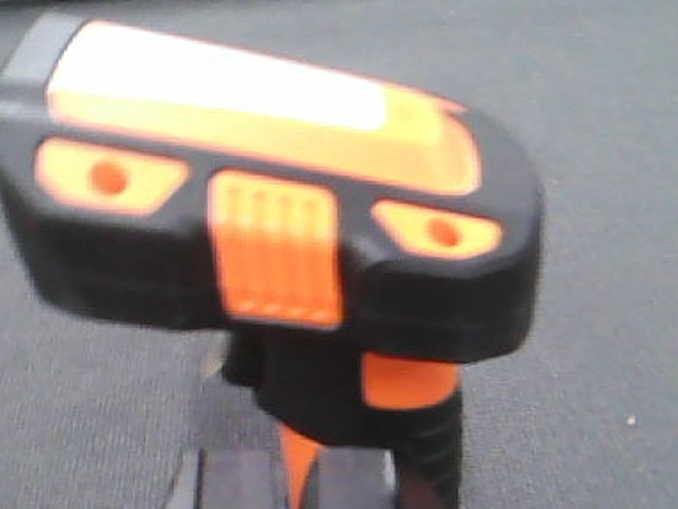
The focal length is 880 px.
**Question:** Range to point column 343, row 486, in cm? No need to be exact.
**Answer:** 10 centimetres

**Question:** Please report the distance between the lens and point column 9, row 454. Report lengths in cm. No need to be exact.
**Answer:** 33 centimetres

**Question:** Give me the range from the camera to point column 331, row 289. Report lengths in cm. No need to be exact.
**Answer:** 15 centimetres

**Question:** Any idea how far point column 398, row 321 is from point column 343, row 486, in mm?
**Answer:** 56 millimetres

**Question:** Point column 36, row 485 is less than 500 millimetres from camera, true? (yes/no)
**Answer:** Yes

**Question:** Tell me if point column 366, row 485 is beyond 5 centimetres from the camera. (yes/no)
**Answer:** Yes

